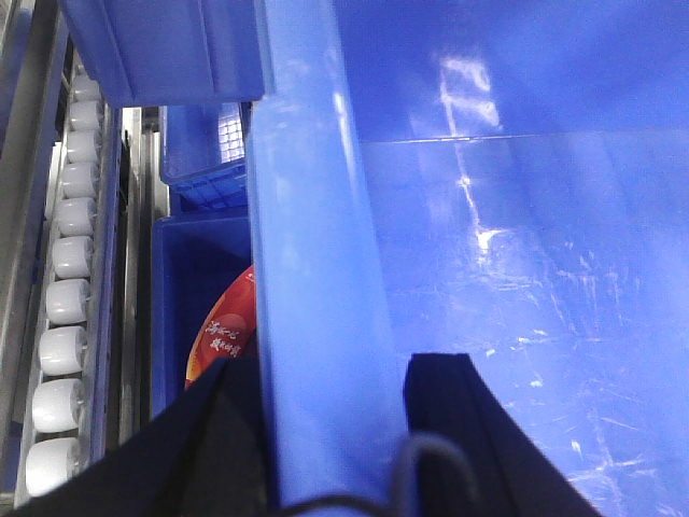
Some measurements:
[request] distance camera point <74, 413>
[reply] Approximately 34.3 cm
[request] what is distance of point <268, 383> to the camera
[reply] Approximately 9.0 cm
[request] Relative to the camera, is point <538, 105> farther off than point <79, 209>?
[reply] No
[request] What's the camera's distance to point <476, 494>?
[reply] Approximately 6.9 cm
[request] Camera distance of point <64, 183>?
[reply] Approximately 46.9 cm
